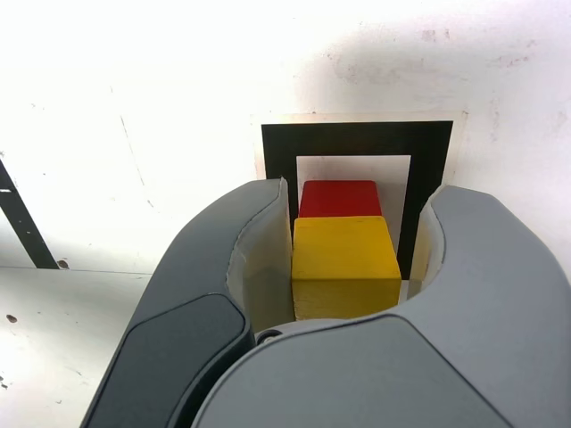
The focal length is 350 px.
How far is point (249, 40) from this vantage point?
16.6cm

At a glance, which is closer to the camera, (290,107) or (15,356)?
(290,107)

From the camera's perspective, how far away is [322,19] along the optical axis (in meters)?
0.157

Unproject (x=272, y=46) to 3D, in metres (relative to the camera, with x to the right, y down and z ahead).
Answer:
(-0.005, -0.080, 0.166)

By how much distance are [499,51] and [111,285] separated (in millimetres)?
289

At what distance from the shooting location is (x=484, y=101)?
0.547ft

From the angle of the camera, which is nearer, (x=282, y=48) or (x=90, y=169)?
(x=282, y=48)

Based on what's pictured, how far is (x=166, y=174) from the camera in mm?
211

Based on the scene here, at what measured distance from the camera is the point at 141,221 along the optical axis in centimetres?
23.2

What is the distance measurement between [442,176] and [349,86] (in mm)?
71

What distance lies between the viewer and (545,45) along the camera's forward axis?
0.498ft

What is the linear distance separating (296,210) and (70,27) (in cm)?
15.1

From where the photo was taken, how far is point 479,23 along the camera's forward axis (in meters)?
0.151

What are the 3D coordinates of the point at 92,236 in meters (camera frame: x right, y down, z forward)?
(-0.135, 0.016, 0.245)

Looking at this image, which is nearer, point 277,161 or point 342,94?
point 342,94

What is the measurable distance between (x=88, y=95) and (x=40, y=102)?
0.031 metres

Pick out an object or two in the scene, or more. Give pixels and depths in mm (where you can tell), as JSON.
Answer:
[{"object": "thin black strip", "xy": [22, 224], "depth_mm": 247}, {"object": "red cube", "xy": [337, 196], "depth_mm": 181}, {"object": "yellow cube", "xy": [344, 264]}]

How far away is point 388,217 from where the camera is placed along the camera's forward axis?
20.8 centimetres
